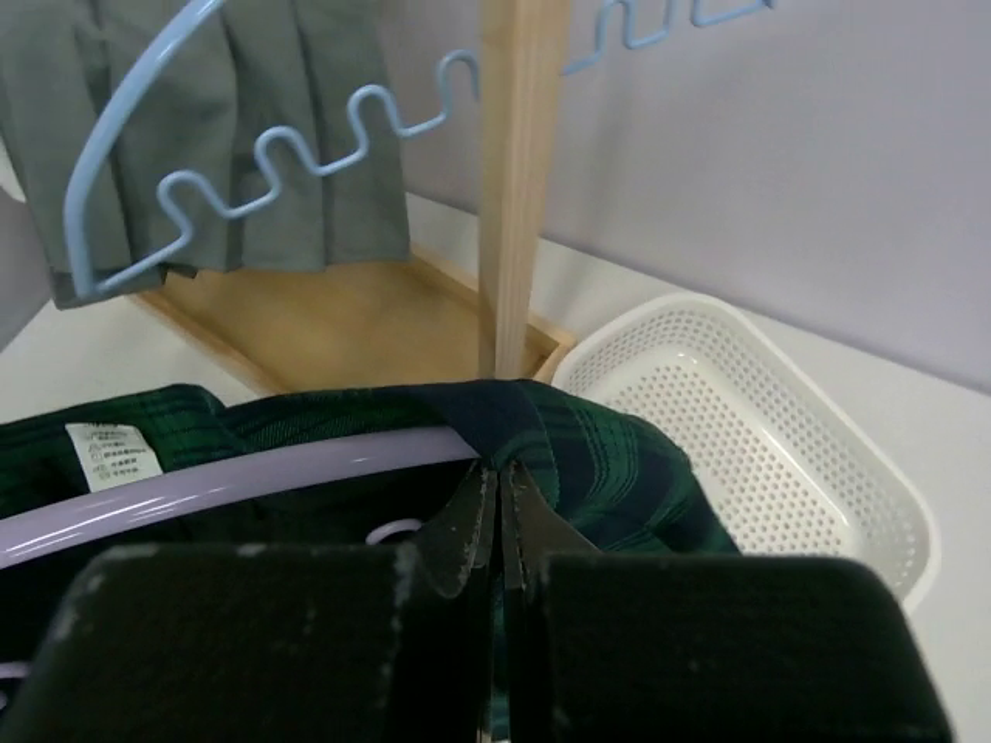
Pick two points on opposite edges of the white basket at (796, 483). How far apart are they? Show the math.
True size ≈ 35.6 cm
Edges: (615, 320), (923, 591)
Apparent size = √((923 - 615)² + (591 - 320)²) = 410 px
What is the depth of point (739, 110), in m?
0.532
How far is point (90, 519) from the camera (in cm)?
14.6
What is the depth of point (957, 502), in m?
0.648
